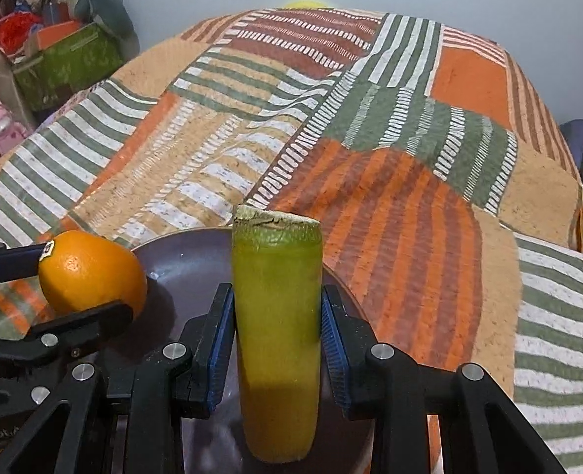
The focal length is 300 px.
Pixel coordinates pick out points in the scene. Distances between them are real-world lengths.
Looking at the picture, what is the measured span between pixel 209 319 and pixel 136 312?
0.233 ft

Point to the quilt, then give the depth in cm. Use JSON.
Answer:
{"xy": [382, 170], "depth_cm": 23.9}

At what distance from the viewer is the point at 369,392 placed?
0.227 feet

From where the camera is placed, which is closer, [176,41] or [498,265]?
[498,265]

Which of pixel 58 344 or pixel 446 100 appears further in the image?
pixel 446 100

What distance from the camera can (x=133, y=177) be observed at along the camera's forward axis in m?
0.26

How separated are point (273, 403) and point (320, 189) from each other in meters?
0.16

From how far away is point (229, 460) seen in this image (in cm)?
12.6

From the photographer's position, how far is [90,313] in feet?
0.35

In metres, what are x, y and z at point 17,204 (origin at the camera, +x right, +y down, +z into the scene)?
(-0.295, -0.030, 0.228)

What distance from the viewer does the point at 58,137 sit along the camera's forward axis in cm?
26.3

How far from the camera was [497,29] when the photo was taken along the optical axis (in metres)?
0.75

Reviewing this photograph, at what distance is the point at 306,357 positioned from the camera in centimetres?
10.5

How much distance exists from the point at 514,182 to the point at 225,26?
0.43 metres

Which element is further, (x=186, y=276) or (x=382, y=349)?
(x=186, y=276)

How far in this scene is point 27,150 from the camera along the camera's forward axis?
24.2 centimetres

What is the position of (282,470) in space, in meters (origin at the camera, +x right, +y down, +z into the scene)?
(-0.003, 0.117, 0.120)

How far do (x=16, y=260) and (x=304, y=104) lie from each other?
27.6cm
